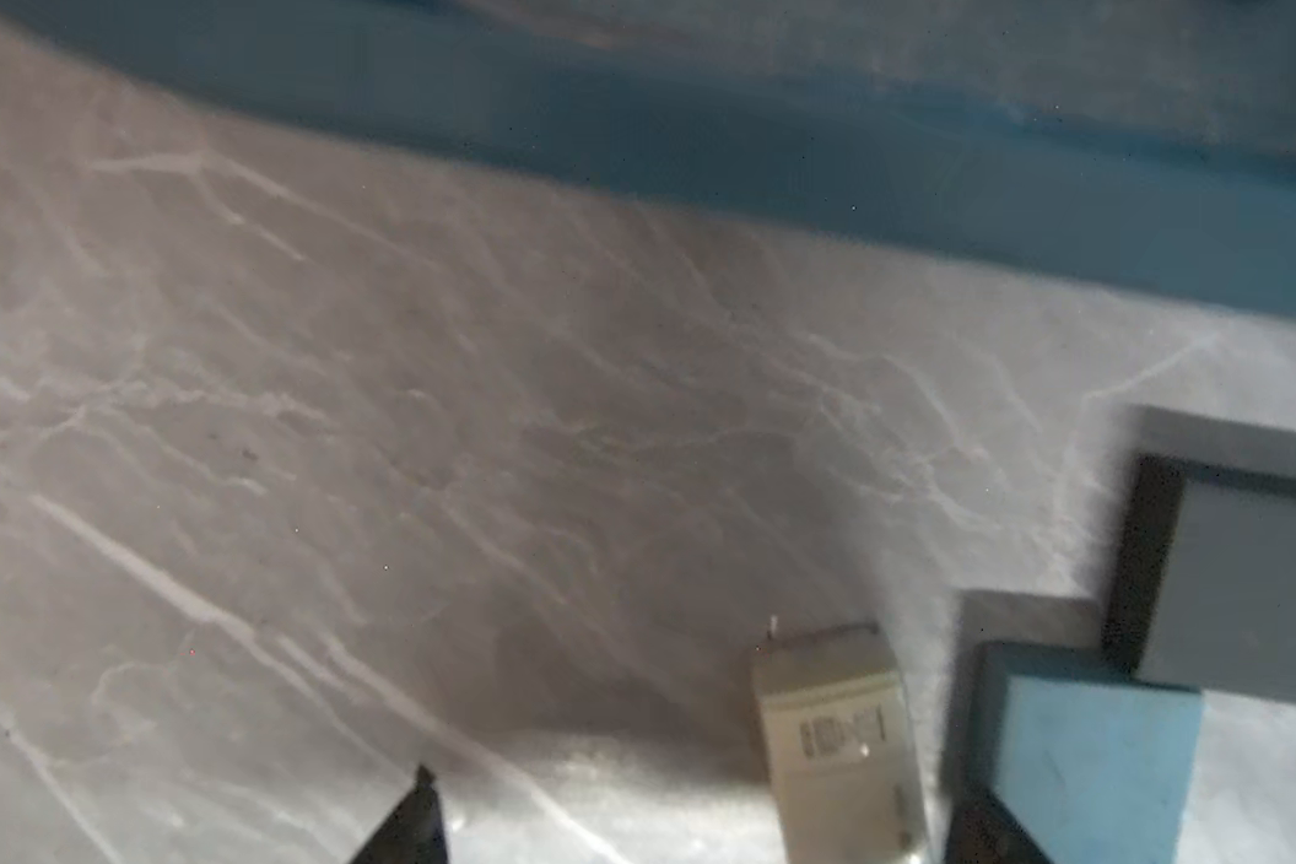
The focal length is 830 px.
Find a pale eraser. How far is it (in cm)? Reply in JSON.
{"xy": [852, 815], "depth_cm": 10.0}
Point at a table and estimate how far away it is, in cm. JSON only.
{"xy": [60, 406], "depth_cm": 10.5}
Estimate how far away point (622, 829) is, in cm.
11.3
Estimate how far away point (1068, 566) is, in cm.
10.8
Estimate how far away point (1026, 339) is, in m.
0.104
